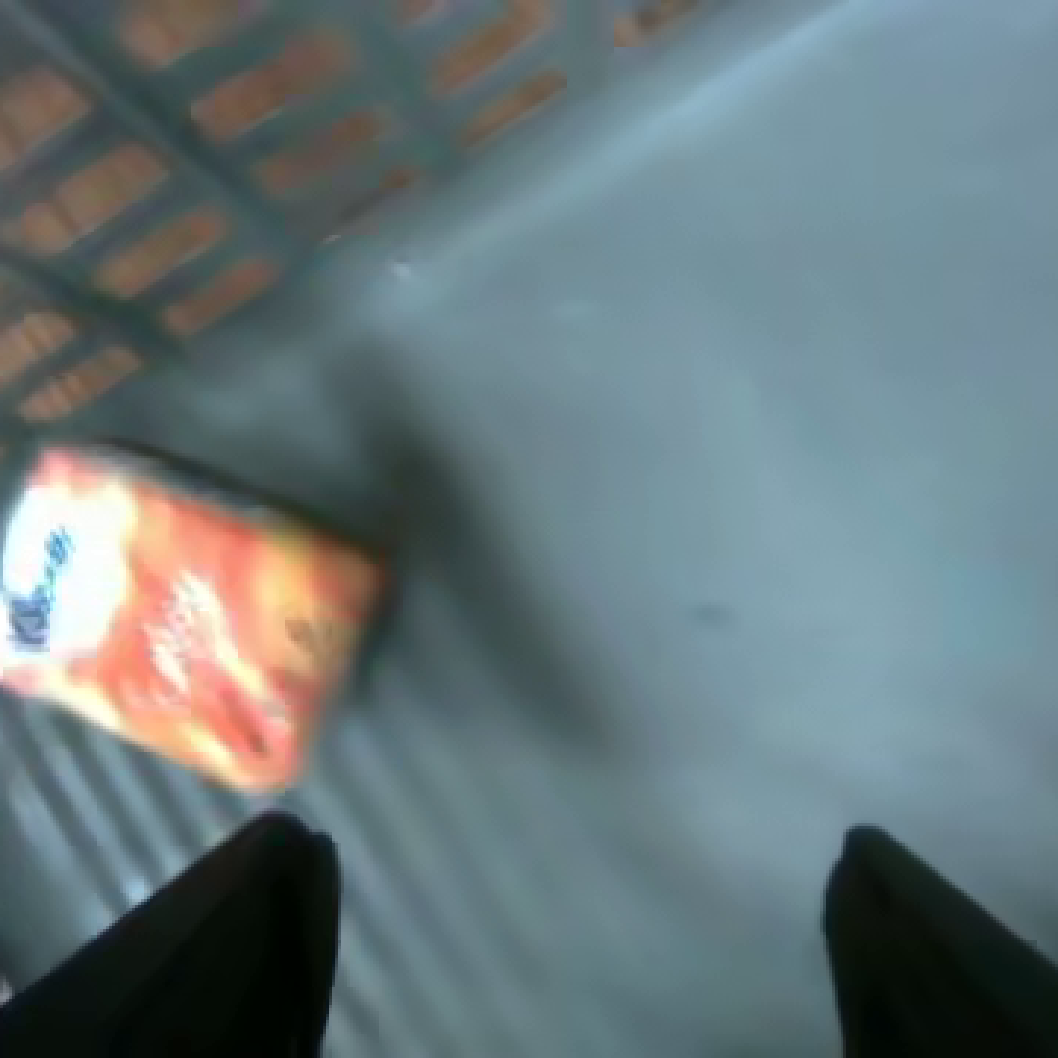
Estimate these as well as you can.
From the look of it, the blurred orange packet is 194 millimetres from the camera.
The width of the blurred orange packet is 77 millimetres.
The basket lies at roughly 215 millimetres from the camera.
